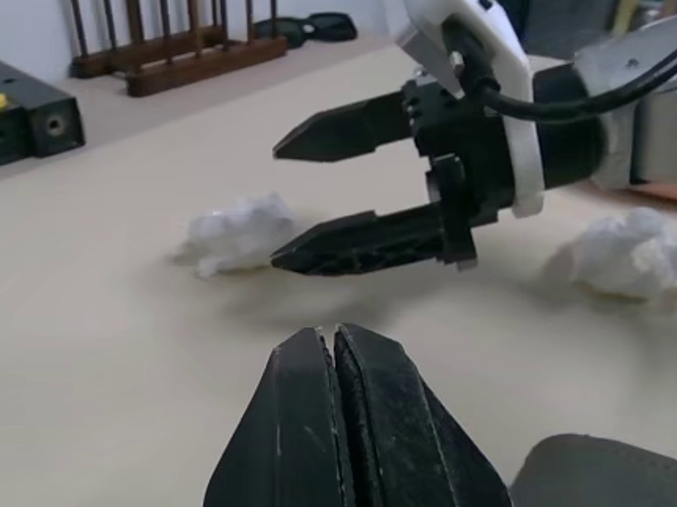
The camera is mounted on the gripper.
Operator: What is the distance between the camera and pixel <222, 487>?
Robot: 2.5 in.
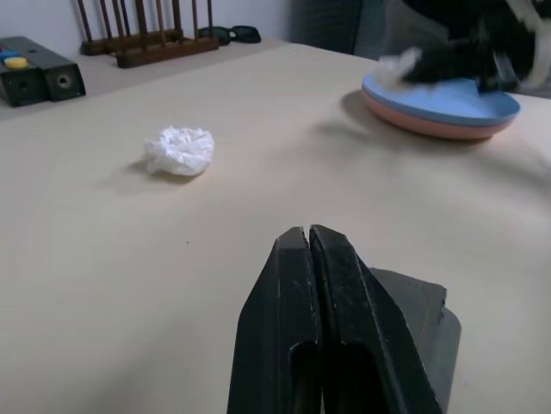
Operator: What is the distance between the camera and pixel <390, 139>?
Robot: 14.7 in.
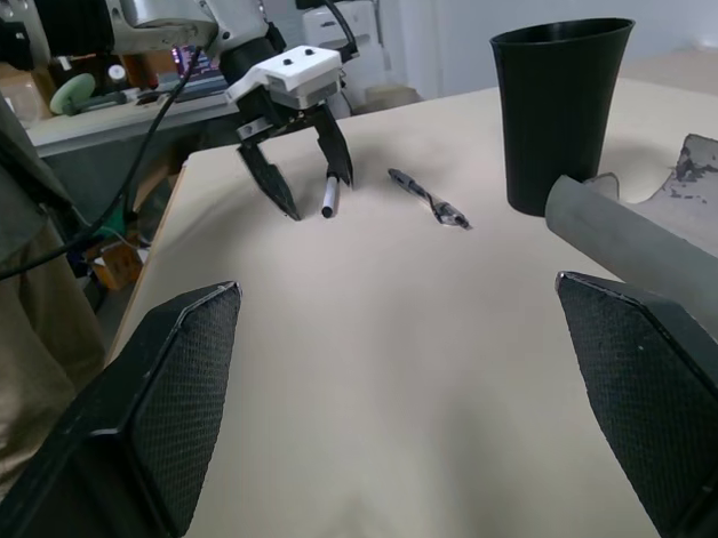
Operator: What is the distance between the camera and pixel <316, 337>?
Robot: 9.4 in.
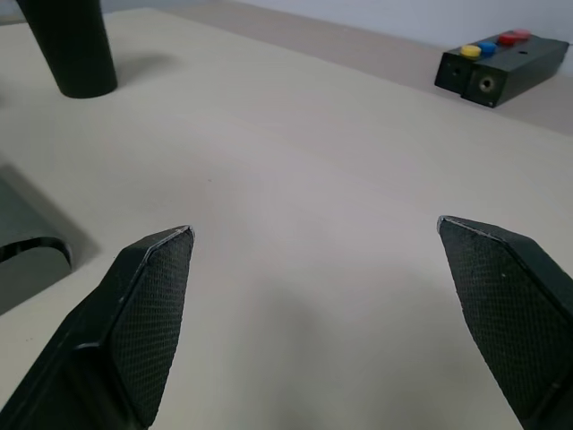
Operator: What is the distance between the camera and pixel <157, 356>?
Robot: 2.8 in.
